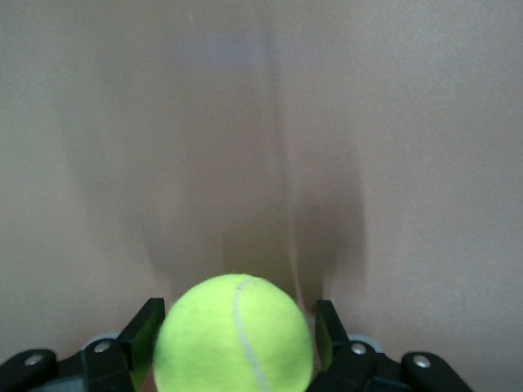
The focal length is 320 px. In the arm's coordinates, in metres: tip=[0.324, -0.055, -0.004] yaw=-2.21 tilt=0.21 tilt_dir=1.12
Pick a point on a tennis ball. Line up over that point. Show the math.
Tennis ball: at (234, 335)
Going straight down, the gripper lands at: (242, 312)
Gap right in the picture ≈ 0.009 m (measured parallel to the ground, though from here the point appears left of the landing spot)
Gap up in the picture ≈ 0.016 m (measured parallel to the ground, though from here the point appears below the landing spot)
Picture right, in the arm's axes = (cos(yaw), sin(yaw)) = (cos(-2.21), sin(-2.21)) = (-0.597, -0.803)
Picture up, in the arm's axes = (-sin(yaw), cos(yaw)) = (0.803, -0.597)
Move = gap right × picture right + gap up × picture up = 0.009 × (-0.597, -0.803) + 0.016 × (0.803, -0.597) = (0.007, -0.017) m
Goal = tip + move = (0.324, -0.055) + (0.007, -0.017) = (0.331, -0.072) m
Length of the move = √(0.007² + (-0.017)²) = 0.018 m
Lined up already (within 0.02 m)? 0.018 < 0.02, so yes
